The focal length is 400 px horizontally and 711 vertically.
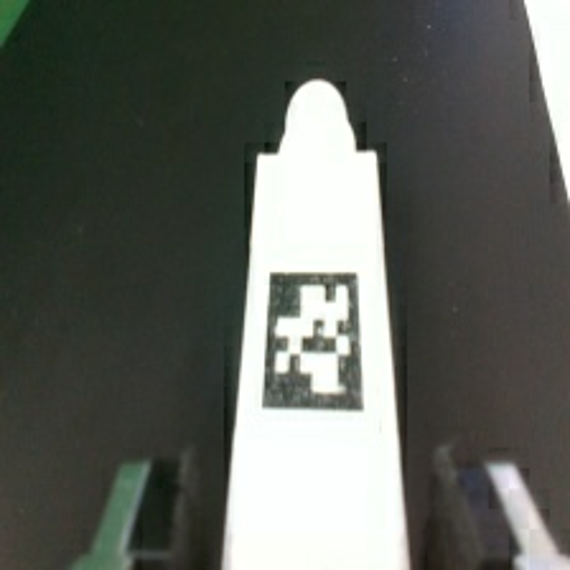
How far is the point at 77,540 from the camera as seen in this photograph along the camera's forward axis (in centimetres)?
10.2

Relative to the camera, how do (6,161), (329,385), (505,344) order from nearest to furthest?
(329,385)
(505,344)
(6,161)

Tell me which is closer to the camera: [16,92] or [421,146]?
[421,146]

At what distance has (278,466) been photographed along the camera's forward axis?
0.07 metres

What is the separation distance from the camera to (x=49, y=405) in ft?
0.38

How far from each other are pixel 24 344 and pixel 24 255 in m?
0.02

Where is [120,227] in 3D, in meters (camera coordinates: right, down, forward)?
(-0.059, -0.011, 0.142)

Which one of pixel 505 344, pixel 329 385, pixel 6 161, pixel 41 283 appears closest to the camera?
pixel 329 385

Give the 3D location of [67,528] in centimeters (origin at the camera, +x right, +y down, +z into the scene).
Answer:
(-5.7, 3.6, 10.3)

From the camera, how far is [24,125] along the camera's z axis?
0.17 metres

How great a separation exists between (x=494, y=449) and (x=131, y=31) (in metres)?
0.18

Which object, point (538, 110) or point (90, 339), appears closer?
point (90, 339)

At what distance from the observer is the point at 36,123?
16.9cm

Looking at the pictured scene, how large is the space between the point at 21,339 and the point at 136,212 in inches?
1.65

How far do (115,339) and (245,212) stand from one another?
0.05 m

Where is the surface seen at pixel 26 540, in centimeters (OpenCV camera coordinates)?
(-6.7, 3.7, 10.3)

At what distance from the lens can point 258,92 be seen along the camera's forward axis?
0.548 ft

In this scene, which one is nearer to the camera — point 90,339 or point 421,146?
point 90,339

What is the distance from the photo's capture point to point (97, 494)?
10.6cm

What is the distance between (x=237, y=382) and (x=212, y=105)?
0.08 meters

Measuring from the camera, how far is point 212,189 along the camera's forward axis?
147 mm

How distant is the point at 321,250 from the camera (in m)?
0.10

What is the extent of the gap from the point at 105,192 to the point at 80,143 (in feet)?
0.08
